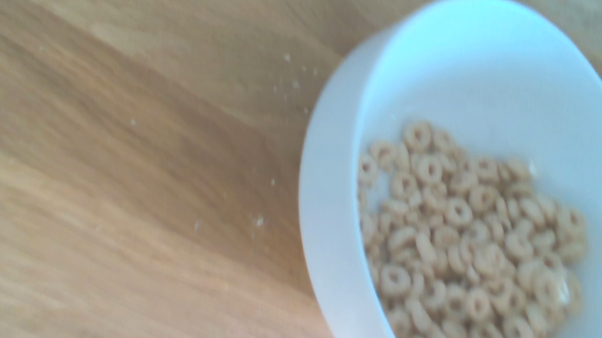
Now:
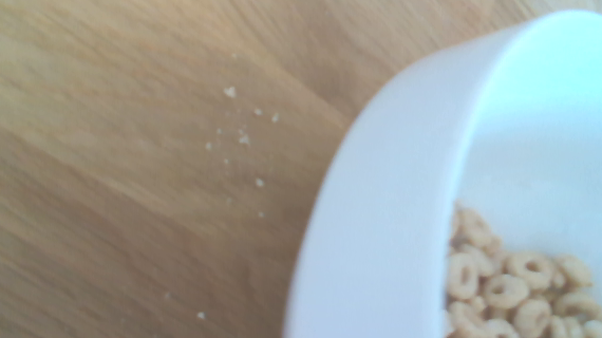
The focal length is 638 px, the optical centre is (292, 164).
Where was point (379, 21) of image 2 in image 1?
[387, 8]
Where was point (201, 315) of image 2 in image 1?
[273, 181]
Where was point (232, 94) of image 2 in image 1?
[288, 59]
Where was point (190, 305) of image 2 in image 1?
[267, 176]
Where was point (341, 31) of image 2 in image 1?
[359, 16]
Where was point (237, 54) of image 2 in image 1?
[291, 35]
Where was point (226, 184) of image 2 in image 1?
[286, 110]
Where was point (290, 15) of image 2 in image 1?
[325, 9]
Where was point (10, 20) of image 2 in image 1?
[170, 24]
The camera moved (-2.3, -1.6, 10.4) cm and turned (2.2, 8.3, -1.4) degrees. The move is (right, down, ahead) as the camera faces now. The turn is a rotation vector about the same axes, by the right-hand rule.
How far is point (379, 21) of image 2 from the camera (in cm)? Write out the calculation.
Match in image 1: (387, 8)
Lens distortion: small
With the camera's turn undone = (387, 8) rotated by (-2.2, -8.3, 1.4) degrees = (297, 37)
Shift in x = 297 - 379 = -82 px
Pixels from centre = 297 - 292 = 5 px
Depth = (focal length * move right - pixels from centre * move ahead) / shift = (638 * (-2.3) - 5 * 10.4) / (-82) = (-1467.4 - 52) / (-82) = -1519.4 / (-82) = 18.5 cm
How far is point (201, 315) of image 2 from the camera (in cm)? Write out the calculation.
Match in image 1: (273, 181)
Lens distortion: small
With the camera's turn undone = (273, 181) rotated by (-2.2, -8.3, 1.4) degrees = (179, 204)
Shift in y = 204 - 315 = -111 px
Pixels from centre = 204 - 164 = 40 px
Depth = (focal length * move down - pixels from centre * move ahead) / shift = (638 * (-1.6) - 40 * 10.4) / (-111) = (-1020.8 - 416) / (-111) = -1436.8 / (-111) = 12.9 cm
